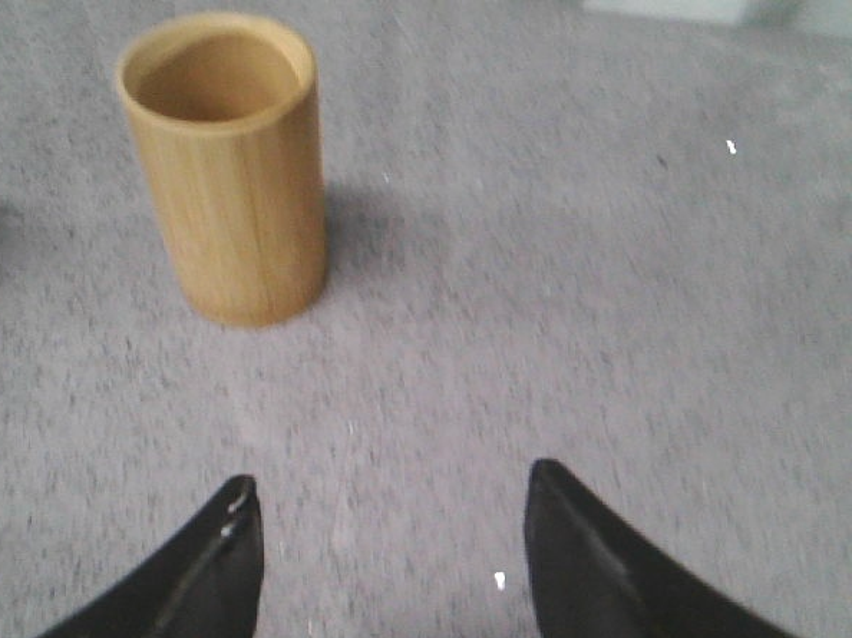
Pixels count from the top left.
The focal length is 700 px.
Would a 100 mm advance of the TCP along its approach vector fall short of the bamboo cylinder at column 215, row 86? Write 1 for yes and 0 for no. 1
To line the hand up with the bamboo cylinder, how far left or right, and how far up or down? Tell me briefly. Jog 82 mm to the left and 60 mm up.
